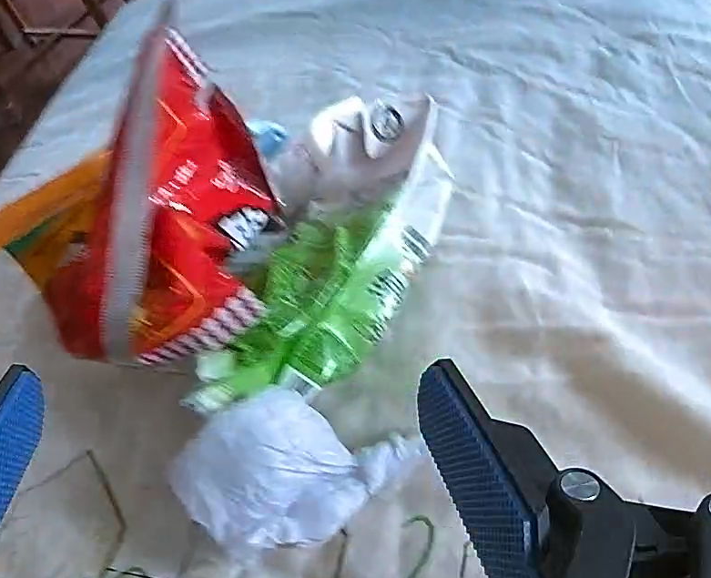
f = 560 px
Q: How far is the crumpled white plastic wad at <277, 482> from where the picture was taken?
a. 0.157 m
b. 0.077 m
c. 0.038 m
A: a. 0.157 m
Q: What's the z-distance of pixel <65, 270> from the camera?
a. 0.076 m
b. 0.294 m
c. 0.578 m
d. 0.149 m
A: d. 0.149 m
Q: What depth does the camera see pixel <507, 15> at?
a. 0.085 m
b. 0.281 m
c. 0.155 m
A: b. 0.281 m
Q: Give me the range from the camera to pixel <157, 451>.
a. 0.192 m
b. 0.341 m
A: a. 0.192 m
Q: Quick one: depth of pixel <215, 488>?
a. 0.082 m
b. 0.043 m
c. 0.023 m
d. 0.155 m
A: d. 0.155 m
